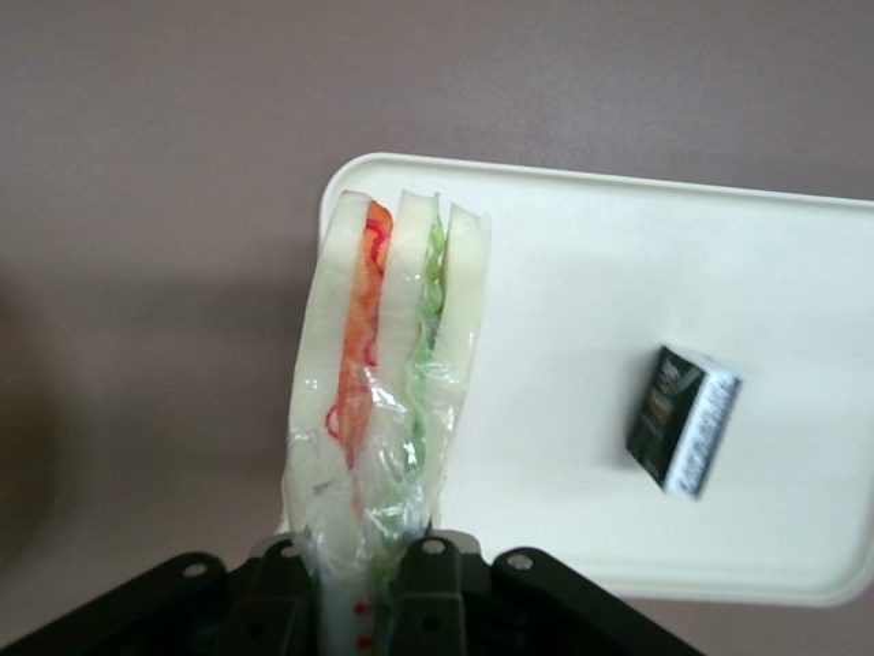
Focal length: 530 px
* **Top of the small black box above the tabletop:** 60 mm
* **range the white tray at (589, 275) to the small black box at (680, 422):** 97 mm
